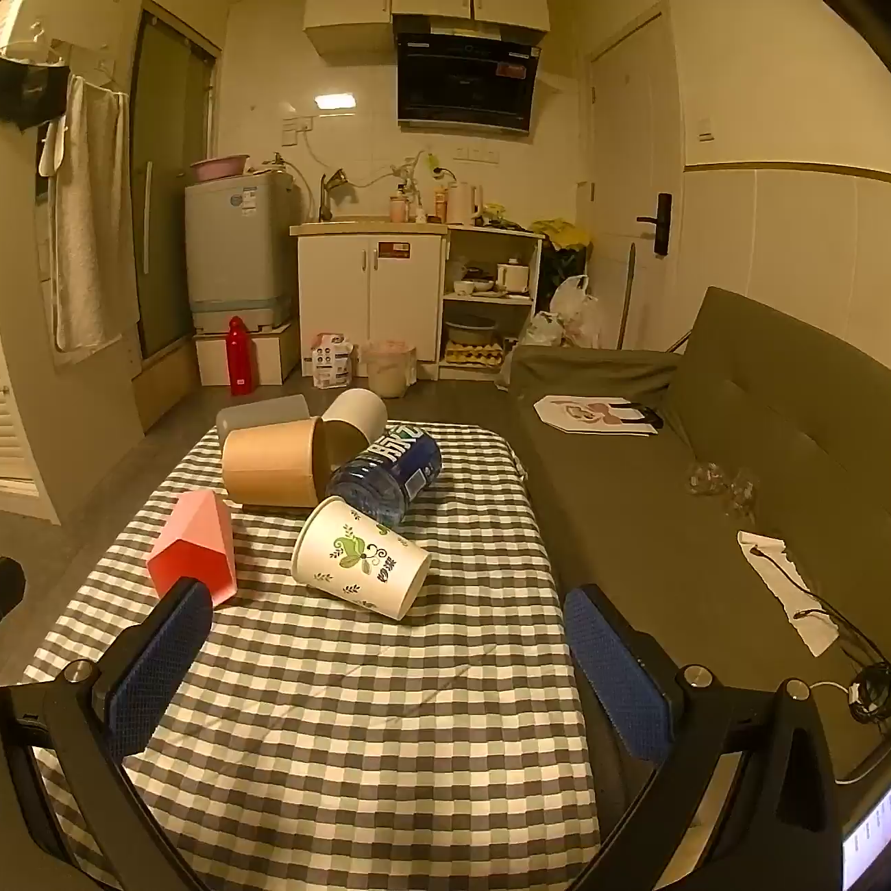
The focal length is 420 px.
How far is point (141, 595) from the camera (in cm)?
29.0
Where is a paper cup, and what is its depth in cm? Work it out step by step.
Pixel: (346, 555)
Edge pixels: (301, 530), (418, 591)
Apparent size = √((418 - 301)² + (591 - 530)²) = 132 px
Actual size ≈ 8.9 cm
Depth = focal length × actual size / apparent size = 420 × 8.9 / 132 = 28.3 cm
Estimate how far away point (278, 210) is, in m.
1.77
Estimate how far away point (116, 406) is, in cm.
137.9
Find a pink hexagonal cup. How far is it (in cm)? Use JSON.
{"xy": [193, 545], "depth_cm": 26.2}
